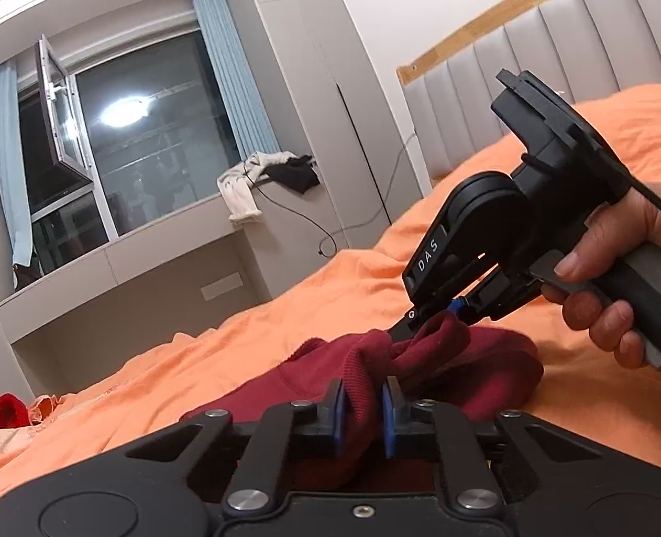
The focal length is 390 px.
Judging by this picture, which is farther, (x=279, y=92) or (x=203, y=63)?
(x=203, y=63)

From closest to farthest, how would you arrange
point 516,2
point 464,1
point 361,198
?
point 516,2 < point 464,1 < point 361,198

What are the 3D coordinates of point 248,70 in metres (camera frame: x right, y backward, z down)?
(-0.533, -2.216, -1.236)

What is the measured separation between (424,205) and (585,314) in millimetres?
622

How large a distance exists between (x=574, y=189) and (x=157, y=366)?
61.1 cm

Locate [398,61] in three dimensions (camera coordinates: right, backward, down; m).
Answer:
(0.331, -1.838, -1.091)

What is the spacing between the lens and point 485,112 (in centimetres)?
119.2

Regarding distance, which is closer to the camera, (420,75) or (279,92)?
(420,75)

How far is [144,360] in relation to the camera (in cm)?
110.1

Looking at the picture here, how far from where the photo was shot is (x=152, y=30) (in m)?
2.107

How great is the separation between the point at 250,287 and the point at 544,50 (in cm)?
190.7

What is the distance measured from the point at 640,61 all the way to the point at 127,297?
8.036 feet

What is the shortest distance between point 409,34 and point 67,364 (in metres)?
2.548

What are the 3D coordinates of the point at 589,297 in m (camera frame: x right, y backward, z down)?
(0.114, -0.147, 0.011)

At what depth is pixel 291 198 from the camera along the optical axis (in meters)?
1.859

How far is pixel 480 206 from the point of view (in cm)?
15.6

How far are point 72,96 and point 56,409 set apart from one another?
2.067 m

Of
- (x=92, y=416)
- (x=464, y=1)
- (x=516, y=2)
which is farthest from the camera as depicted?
(x=464, y=1)

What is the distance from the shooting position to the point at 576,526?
4.6 centimetres

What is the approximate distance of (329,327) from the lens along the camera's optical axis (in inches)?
19.39

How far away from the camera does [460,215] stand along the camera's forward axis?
16.4 centimetres

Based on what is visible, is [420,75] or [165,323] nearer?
[420,75]

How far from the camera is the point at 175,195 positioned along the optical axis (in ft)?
8.059
